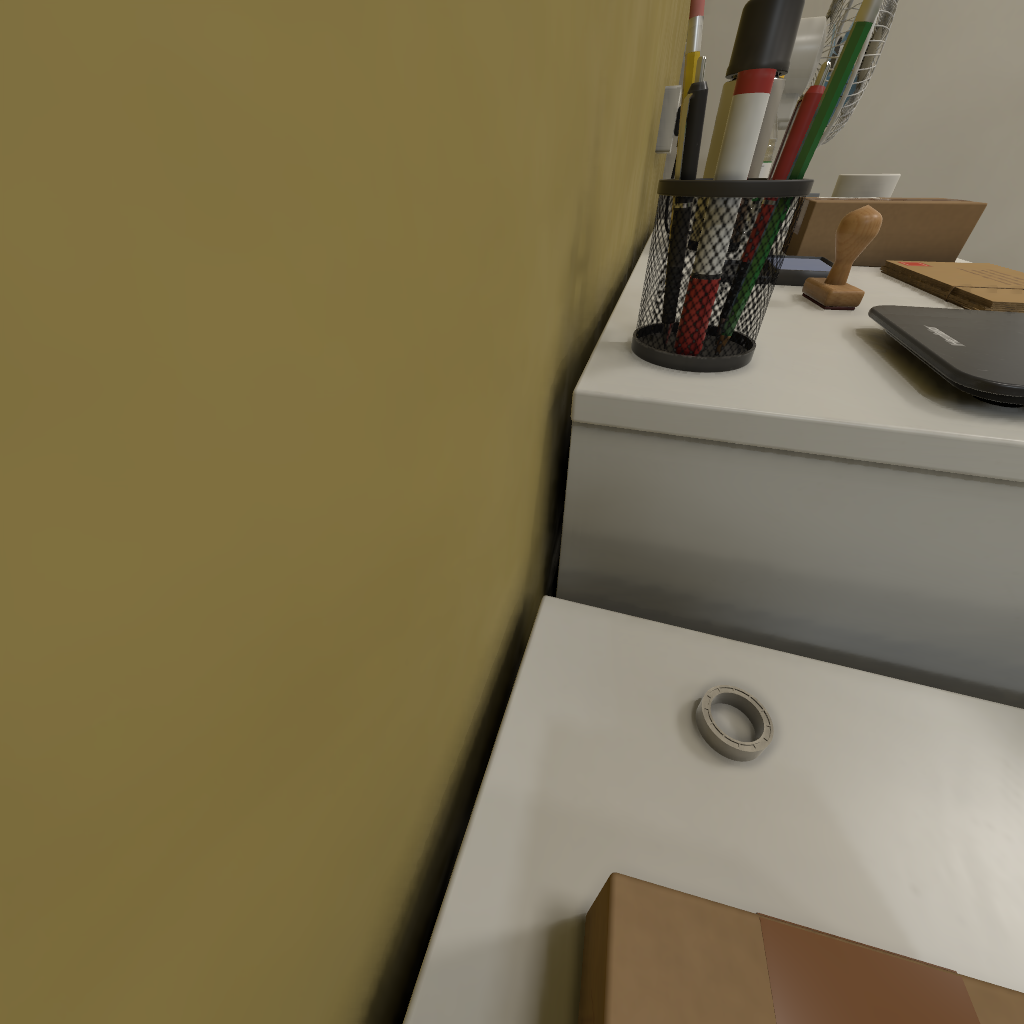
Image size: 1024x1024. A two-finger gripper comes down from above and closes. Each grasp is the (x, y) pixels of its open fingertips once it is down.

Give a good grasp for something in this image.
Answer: [[682, 687], [786, 769]]

